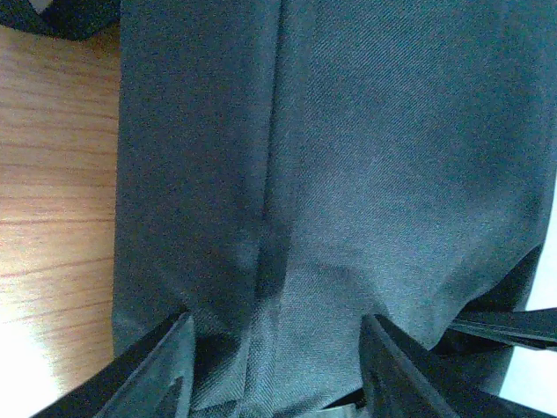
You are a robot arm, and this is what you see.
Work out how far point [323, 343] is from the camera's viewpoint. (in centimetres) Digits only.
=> 11.4
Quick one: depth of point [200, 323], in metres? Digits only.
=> 0.094
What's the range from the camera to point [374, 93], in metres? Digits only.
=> 0.102
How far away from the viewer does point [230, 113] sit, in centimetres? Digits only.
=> 8.5
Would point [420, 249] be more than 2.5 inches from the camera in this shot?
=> Yes.
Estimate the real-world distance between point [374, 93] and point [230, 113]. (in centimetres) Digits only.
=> 4.5
